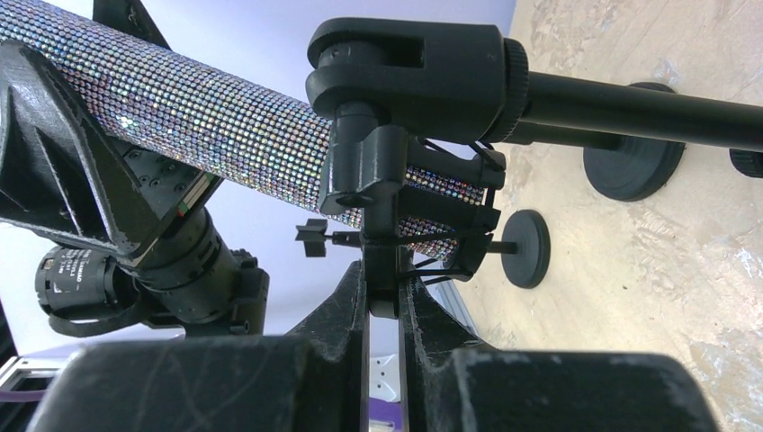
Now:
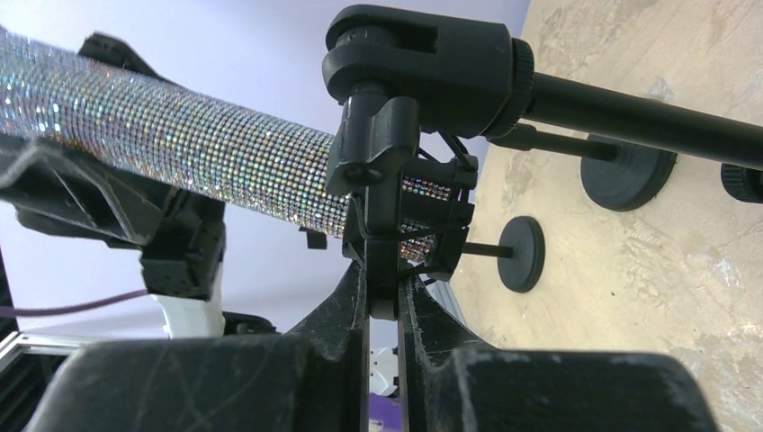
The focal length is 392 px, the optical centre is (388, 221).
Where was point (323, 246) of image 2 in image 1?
[321, 253]
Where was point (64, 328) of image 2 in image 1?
[63, 350]
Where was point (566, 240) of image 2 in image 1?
[572, 233]
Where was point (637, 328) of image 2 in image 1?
[653, 323]
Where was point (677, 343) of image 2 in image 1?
[697, 338]
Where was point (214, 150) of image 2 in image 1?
moved
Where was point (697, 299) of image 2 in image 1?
[717, 291]
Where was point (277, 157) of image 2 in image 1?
moved
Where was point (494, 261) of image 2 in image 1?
[498, 257]
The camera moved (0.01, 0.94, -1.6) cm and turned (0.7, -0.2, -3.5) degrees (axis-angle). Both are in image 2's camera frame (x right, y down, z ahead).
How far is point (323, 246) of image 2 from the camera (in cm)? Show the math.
In image 1: (321, 253)
Lens distortion: small
With the camera's turn undone = (321, 253) rotated by (-0.7, 0.2, 3.5) degrees = (320, 254)
Parallax in y = 254 − 246 = 8 px, too small to triangulate
Depth ≈ 51.5 cm
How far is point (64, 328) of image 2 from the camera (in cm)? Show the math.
In image 1: (63, 350)
Lens distortion: small
With the camera's turn undone = (63, 350) rotated by (-0.7, 0.2, 3.5) degrees = (57, 335)
Parallax in x = 57 − 64 = -7 px, too small to triangulate
Depth ≈ 84.4 cm
